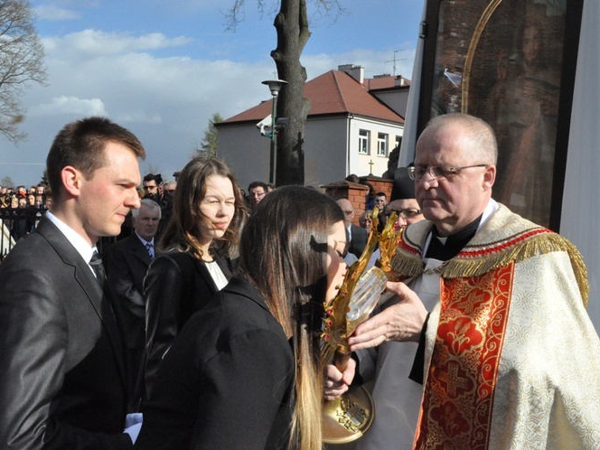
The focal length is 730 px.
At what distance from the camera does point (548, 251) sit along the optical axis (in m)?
2.80

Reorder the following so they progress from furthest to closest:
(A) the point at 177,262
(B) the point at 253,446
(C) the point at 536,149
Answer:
1. (C) the point at 536,149
2. (A) the point at 177,262
3. (B) the point at 253,446

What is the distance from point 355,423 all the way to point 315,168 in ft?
137

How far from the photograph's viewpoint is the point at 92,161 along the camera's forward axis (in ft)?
8.25

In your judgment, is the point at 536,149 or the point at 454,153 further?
the point at 536,149

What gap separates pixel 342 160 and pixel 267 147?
5.49 metres

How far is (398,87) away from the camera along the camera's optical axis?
48.6m

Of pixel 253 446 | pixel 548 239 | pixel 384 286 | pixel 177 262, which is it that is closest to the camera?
pixel 253 446

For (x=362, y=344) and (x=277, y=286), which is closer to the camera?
(x=277, y=286)

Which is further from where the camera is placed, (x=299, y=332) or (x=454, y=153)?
(x=454, y=153)

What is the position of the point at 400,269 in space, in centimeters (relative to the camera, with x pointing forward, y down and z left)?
(321, 20, -44)

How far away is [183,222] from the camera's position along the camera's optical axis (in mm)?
3866

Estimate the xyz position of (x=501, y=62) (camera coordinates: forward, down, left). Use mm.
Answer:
(4867, -1077, -1341)

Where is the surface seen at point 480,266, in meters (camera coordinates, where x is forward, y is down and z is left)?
(2.89, 0.16, -0.71)

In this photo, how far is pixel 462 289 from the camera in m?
2.92

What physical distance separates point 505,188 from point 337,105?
4014 cm

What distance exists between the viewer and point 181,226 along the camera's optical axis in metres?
3.87

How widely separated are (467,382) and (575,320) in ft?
1.50

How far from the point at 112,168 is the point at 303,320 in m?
0.97

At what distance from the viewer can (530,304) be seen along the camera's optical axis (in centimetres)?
272

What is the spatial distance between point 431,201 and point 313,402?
4.12ft

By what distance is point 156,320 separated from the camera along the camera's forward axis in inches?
137

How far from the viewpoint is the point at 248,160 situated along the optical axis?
4706 centimetres
